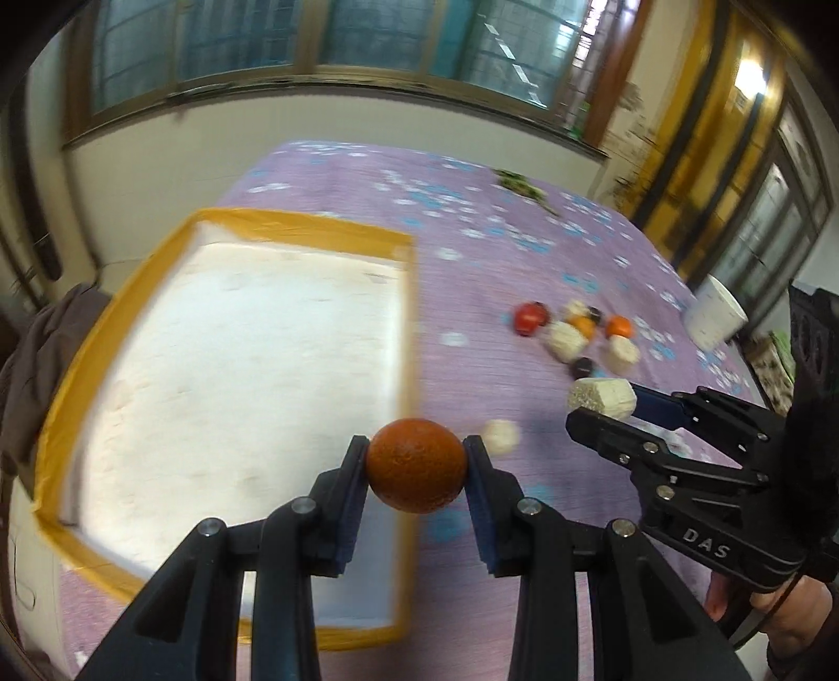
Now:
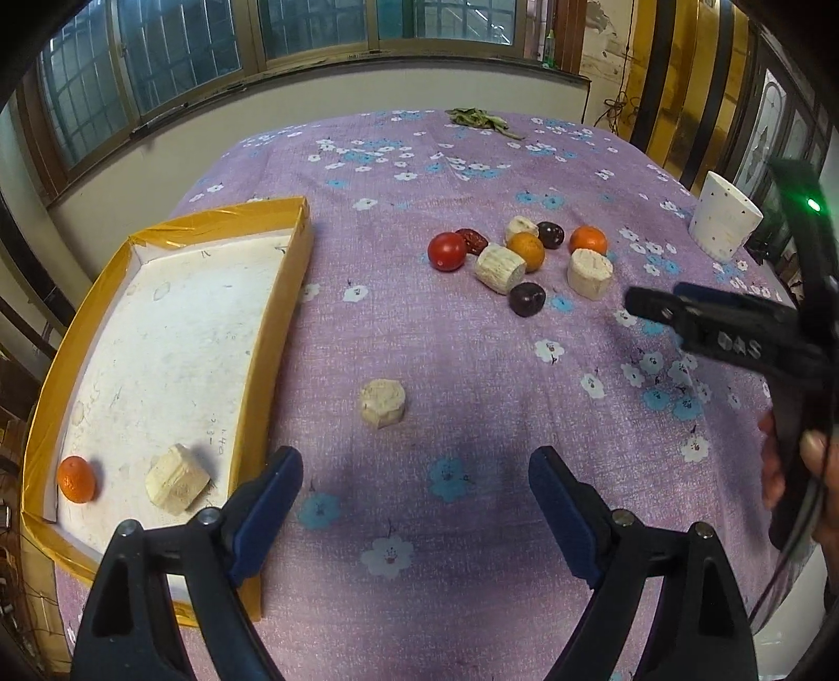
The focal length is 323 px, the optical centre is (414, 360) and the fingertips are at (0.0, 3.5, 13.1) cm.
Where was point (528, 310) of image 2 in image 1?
[581, 378]
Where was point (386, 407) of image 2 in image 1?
[506, 442]
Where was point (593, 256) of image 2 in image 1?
[626, 342]
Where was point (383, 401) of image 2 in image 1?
[504, 436]
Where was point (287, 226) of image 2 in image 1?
[380, 255]
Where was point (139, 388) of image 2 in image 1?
[217, 385]
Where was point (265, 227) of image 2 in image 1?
[358, 249]
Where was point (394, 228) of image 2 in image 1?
[475, 285]
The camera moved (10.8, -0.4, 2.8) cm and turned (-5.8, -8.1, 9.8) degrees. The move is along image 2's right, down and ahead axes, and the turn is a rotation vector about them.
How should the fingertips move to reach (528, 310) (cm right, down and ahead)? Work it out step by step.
Same point in image 1: (581, 378)
Lens distortion: too large to triangulate
Depth by eye ≈ 20.8 cm
Right of the camera ≈ 7.7 cm
Down from the camera ≈ -3.5 cm
From the fingertips = (right, down, depth) - fingertips = (7.7, -3.5, 20.8) - (0.0, 3.5, 13.1) = (7.7, -7.0, 7.7) cm
Would closing now pinch that exact spot? no
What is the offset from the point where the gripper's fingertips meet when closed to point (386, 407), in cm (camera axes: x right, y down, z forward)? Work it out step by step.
Same point in image 1: (506, 442)
Lens distortion: small
Without the rotation = (506, 442) rotated by (5.8, 8.1, -9.8) degrees = (566, 390)
Disparity in x = 566 - 386 = 180 px
Pixels from centre = 566 - 414 = 152 px
Depth = (focal length · move right - pixels from centre · move ahead) / disparity = (323 · 10.8 - 152 · 2.8) / 180 = (3488.4 - 425.6) / 180 = 3062.8 / 180 = 17.0 cm
Right of the camera = (x - centre x) · depth / focal length = (386 - 414) · 17.0 / 323 = -1.5 cm
Down from the camera = (y - centre y) · depth / focal length = (407 - 360) · 17.0 / 323 = 2.5 cm
From the fingertips = (right, down, depth) - fingertips = (-1.5, 2.5, 17.0) - (0.0, 3.5, 13.1) = (-1.5, -1.0, 3.9) cm
Would closing now pinch that exact spot? no
